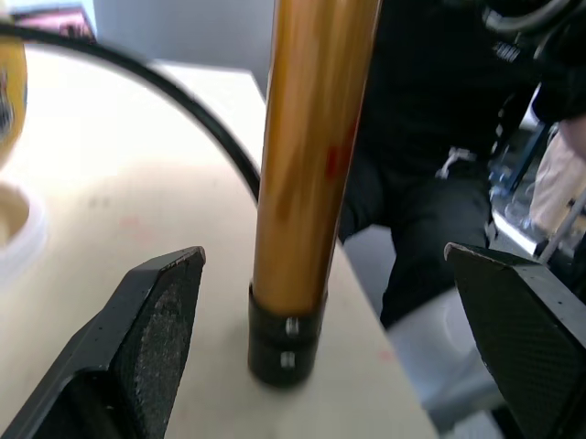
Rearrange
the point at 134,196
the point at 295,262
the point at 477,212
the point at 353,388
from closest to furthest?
the point at 295,262
the point at 353,388
the point at 134,196
the point at 477,212

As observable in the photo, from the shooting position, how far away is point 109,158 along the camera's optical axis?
0.284 metres

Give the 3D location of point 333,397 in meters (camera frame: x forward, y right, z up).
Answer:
(0.144, 0.017, -0.072)

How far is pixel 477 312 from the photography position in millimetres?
86

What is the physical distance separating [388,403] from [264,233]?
0.091m

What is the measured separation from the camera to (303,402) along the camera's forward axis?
0.459 feet

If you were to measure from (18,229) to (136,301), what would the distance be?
0.175 metres

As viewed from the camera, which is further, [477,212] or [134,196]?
[477,212]

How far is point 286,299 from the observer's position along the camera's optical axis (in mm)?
121

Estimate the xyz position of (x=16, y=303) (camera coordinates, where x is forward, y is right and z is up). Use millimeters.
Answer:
(157, -121, -38)

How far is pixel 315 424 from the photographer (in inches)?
5.24

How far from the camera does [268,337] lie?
0.420ft

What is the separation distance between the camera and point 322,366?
0.511 ft

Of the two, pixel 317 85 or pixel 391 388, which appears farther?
pixel 391 388

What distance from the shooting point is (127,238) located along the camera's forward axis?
210mm

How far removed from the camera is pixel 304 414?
0.136 meters

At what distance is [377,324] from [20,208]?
209 mm

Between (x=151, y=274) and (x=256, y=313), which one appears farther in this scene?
(x=256, y=313)

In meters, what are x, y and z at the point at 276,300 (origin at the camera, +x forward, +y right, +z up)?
(0.122, -0.006, -0.028)

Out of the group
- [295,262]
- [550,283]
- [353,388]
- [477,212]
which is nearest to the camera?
[550,283]

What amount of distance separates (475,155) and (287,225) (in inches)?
33.55

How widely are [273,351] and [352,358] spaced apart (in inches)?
1.93

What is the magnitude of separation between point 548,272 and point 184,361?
0.268 ft
